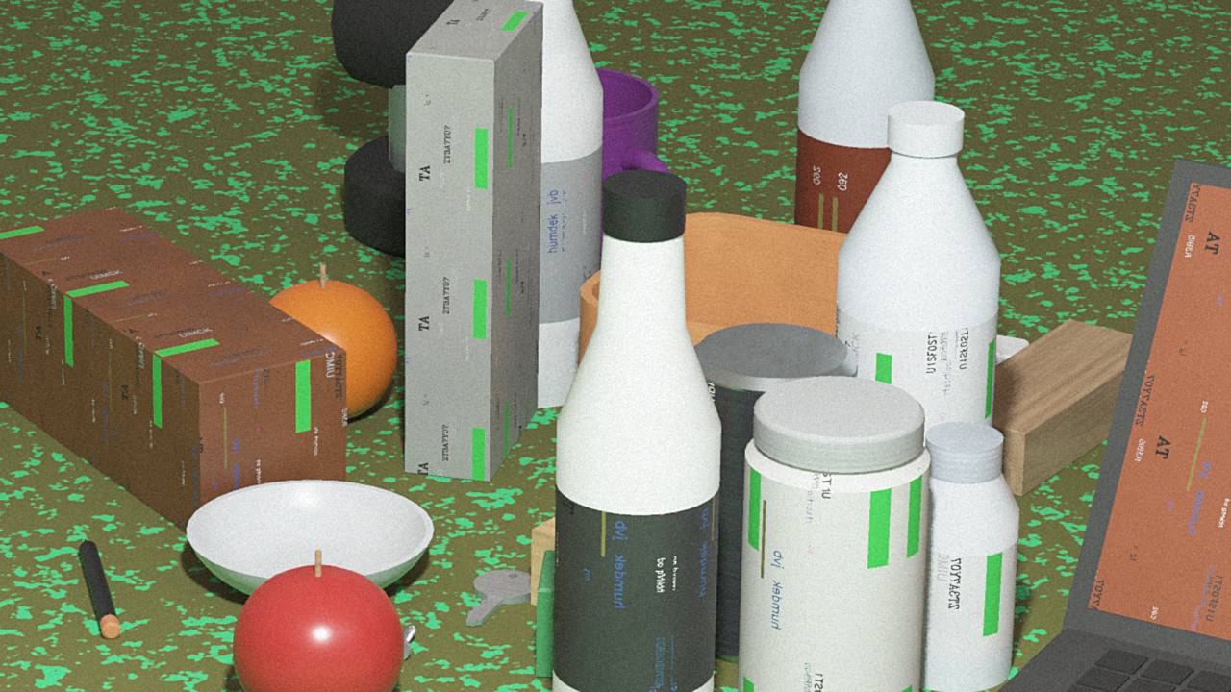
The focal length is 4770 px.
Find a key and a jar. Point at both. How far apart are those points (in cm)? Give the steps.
Key: pixel (498, 592), depth ~ 192.1 cm
Jar: pixel (834, 539), depth ~ 176.5 cm
Difference in the image plane ~ 13.1 cm
Depth difference = 192.1 - 176.5 = 15.6 cm
Total distance = sqrt(difference in the image plane**2 + depth difference**2) = sqrt(13.1**2 + 15.6**2) = 20.4 cm
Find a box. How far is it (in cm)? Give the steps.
Pixel: (163, 365)
Edges: (101, 471), (224, 274)
Size in the image = sqrt((224 - 101)**2 + (471 - 274)**2) = 232 px
Physical size ~ 10.0 cm
Distance from the camera = focal length * physical size / size in the image = 4770 * 10.0 / 232 = 205.6 cm
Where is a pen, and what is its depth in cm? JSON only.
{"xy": [99, 590], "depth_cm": 190.6}
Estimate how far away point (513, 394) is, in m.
2.06
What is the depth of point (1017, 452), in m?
2.02
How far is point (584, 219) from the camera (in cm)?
208.7
